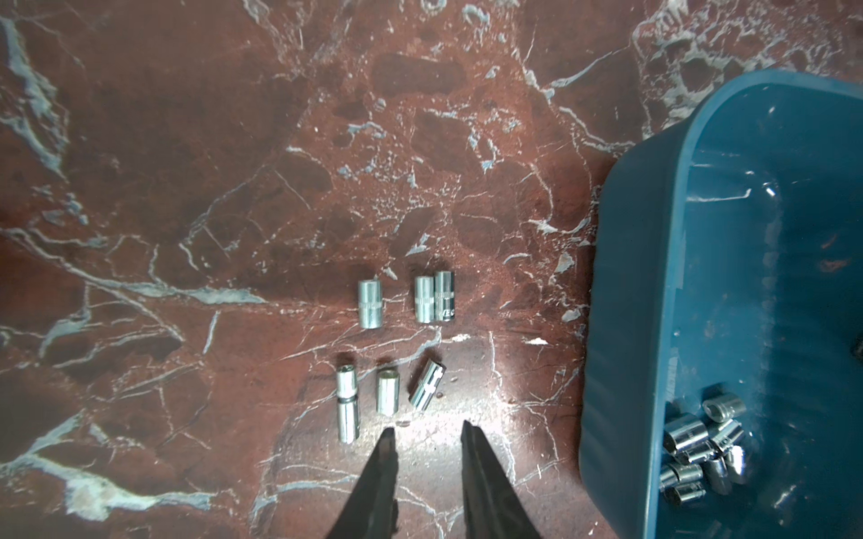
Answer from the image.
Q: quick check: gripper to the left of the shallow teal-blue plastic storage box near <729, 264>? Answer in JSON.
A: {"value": true}
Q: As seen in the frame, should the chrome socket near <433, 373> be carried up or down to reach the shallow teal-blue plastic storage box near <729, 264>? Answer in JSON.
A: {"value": "up"}
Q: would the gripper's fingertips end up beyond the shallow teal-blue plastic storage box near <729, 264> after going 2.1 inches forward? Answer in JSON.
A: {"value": false}
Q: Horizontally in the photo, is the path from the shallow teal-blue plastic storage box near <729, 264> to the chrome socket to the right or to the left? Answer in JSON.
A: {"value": "left"}
